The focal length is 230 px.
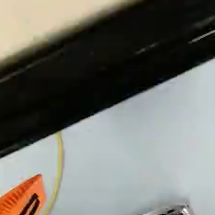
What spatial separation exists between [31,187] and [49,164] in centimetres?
81.5

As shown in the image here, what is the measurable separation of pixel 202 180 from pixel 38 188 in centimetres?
92.1

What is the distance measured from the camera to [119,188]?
943 millimetres

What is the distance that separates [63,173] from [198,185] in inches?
22.87

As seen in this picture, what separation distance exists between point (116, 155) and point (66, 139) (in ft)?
0.69

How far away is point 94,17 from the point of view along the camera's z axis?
109 mm

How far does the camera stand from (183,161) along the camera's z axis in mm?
924

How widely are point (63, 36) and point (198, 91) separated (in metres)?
0.88

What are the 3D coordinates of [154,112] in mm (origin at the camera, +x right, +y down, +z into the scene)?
(193, 20, 908)

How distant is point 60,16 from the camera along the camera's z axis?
10.8 centimetres

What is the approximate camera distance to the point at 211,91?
893 mm

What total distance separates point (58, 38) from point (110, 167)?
2.840 ft

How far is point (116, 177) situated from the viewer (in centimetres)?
93.8

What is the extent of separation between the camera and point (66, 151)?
929mm

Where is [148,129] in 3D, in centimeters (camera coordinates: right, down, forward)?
(16.8, 9.0, 91.5)

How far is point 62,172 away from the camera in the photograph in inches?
36.96

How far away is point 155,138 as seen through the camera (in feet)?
3.01

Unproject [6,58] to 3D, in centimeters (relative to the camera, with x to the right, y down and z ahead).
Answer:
(-4.6, -2.2, 11.3)
